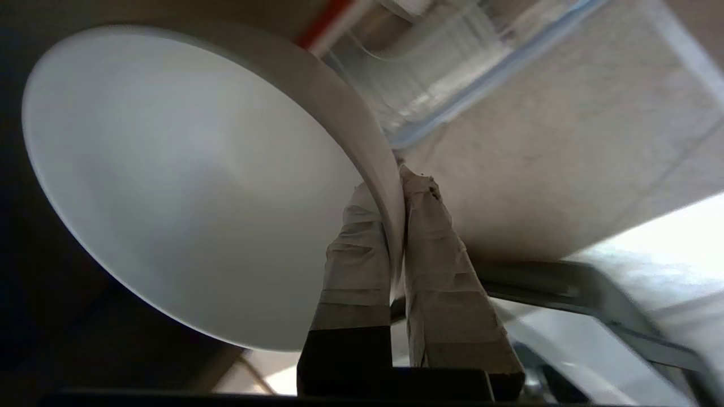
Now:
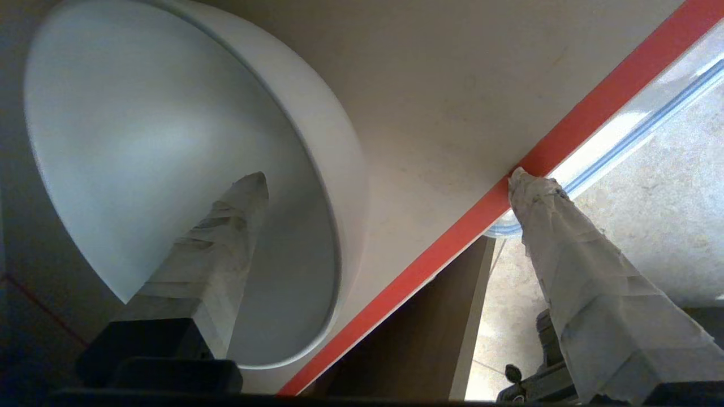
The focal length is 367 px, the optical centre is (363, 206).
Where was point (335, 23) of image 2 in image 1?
out of view
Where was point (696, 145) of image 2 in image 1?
[571, 129]
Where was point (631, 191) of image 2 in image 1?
[517, 159]
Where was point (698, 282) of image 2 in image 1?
[548, 246]
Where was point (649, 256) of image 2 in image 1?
[518, 218]
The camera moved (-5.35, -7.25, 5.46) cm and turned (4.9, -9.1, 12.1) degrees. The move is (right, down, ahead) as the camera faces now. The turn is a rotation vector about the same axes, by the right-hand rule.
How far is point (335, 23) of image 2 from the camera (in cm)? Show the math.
Same point in image 1: out of view, so can't triangulate
Estimated depth ~ 12.0 cm
